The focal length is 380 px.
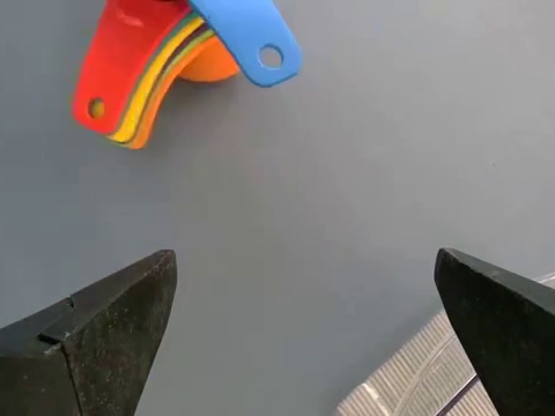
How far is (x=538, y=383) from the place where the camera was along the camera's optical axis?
0.231 feet

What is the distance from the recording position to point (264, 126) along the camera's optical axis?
0.26 m

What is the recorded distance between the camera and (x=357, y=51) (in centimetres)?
28.3

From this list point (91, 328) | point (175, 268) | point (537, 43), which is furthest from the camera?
point (537, 43)

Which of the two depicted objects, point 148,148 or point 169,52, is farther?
point 148,148

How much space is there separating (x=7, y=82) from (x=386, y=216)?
26.5 cm

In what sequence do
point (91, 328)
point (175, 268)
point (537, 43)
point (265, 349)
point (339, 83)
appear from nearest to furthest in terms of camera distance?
1. point (91, 328)
2. point (175, 268)
3. point (265, 349)
4. point (339, 83)
5. point (537, 43)

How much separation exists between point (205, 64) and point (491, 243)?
23.2cm

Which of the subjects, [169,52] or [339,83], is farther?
[339,83]

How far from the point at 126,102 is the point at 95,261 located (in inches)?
3.94

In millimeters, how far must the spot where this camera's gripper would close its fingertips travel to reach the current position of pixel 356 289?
145

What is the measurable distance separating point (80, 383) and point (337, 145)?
0.741 ft

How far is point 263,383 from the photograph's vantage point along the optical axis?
22.4 cm

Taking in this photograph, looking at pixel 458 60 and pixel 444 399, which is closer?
pixel 444 399

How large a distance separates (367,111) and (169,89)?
0.461ft

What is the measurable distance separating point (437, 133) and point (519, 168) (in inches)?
2.77

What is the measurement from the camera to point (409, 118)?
10.90 inches

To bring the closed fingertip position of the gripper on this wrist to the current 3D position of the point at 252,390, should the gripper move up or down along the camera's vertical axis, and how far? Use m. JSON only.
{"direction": "down", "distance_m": 0.090}

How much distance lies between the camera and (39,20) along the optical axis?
9.88 inches

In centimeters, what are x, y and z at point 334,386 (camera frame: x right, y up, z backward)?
(3.5, -11.1, -23.0)

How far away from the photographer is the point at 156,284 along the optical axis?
90mm

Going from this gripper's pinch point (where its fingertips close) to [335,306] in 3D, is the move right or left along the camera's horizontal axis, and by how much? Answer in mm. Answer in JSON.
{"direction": "right", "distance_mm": 27}

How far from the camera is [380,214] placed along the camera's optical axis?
0.26 metres

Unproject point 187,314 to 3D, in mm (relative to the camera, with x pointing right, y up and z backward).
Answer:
(-54, -64, -225)

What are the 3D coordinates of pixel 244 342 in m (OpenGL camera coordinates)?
(-0.020, -0.082, -0.227)

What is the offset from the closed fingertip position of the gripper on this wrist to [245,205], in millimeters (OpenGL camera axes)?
(-31, 21, -135)

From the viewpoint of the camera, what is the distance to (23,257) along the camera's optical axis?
8.70 inches
